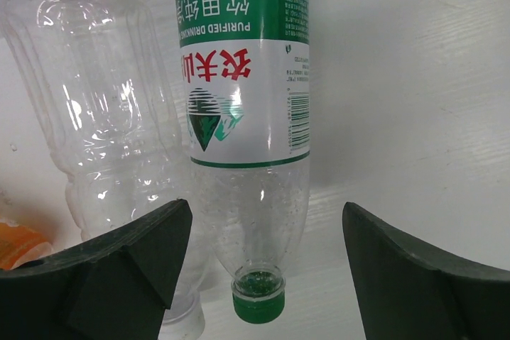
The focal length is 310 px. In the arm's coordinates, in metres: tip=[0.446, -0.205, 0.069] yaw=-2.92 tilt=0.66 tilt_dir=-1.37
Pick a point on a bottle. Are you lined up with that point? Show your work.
Bottle: pixel (242, 35)
Going straight down, the gripper lands at: (265, 202)
Gap right in the image ~ -0.008 m
Gap up in the image ~ 0.077 m
Image right, in the arm's axes = (cos(yaw), sin(yaw)) = (cos(-2.92), sin(-2.92)) = (-0.976, -0.220)
Image up, in the arm's axes = (-sin(yaw), cos(yaw)) = (0.220, -0.976)
Move = gap right * image right + gap up * image up = -0.008 * (-0.976, -0.220) + 0.077 * (0.220, -0.976) = (0.025, -0.073) m
Target = tip + move = (0.446, -0.205) + (0.025, -0.073) = (0.471, -0.278) m
Length of the move = sqrt(0.025**2 + (-0.073)**2) = 0.077 m
Lined up (within 0.02 m)? 0.077 >= 0.02, so no
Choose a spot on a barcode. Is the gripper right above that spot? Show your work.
Barcode: pixel (298, 99)
Going straight down, the gripper lands at: (265, 202)
Gap right in the image ~ 0.016 m
Gap up in the image ~ 0.051 m
Image right, in the arm's axes = (cos(yaw), sin(yaw)) = (cos(-2.92), sin(-2.92)) = (-0.976, -0.220)
Image up, in the arm's axes = (-sin(yaw), cos(yaw)) = (0.220, -0.976)
Move = gap right * image right + gap up * image up = 0.016 * (-0.976, -0.220) + 0.051 * (0.220, -0.976) = (-0.004, -0.053) m
Target = tip + move = (0.446, -0.205) + (-0.004, -0.053) = (0.442, -0.258) m
Length of the move = sqrt((-0.004)**2 + (-0.053)**2) = 0.053 m
Lined up (within 0.02 m)? 0.053 >= 0.02, so no
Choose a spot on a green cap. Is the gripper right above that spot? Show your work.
Green cap: pixel (256, 311)
Going straight down, the gripper lands at: (265, 202)
Gap right in the image ~ -0.006 m
Gap up in the image ~ -0.069 m
Image right, in the arm's axes = (cos(yaw), sin(yaw)) = (cos(-2.92), sin(-2.92)) = (-0.976, -0.220)
Image up, in the arm's axes = (-sin(yaw), cos(yaw)) = (0.220, -0.976)
Move = gap right * image right + gap up * image up = -0.006 * (-0.976, -0.220) + (-0.069) * (0.220, -0.976) = (-0.009, 0.069) m
Target = tip + move = (0.446, -0.205) + (-0.009, 0.069) = (0.437, -0.136) m
Length of the move = sqrt((-0.009)**2 + 0.069**2) = 0.070 m
Lined up (within 0.02 m)? 0.070 >= 0.02, so no
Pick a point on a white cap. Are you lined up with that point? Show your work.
White cap: pixel (190, 322)
Going straight down, the gripper lands at: (265, 202)
Gap right in the image ~ -0.046 m
Gap up in the image ~ -0.079 m
Image right, in the arm's axes = (cos(yaw), sin(yaw)) = (cos(-2.92), sin(-2.92)) = (-0.976, -0.220)
Image up, in the arm's axes = (-sin(yaw), cos(yaw)) = (0.220, -0.976)
Move = gap right * image right + gap up * image up = -0.046 * (-0.976, -0.220) + (-0.079) * (0.220, -0.976) = (0.028, 0.087) m
Target = tip + move = (0.446, -0.205) + (0.028, 0.087) = (0.474, -0.118) m
Length of the move = sqrt(0.028**2 + 0.087**2) = 0.091 m
Lined up (within 0.02 m)? 0.091 >= 0.02, so no
